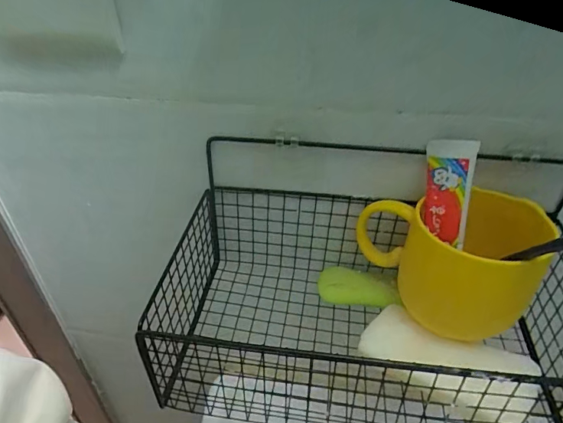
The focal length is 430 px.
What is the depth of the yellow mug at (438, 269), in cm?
30.3
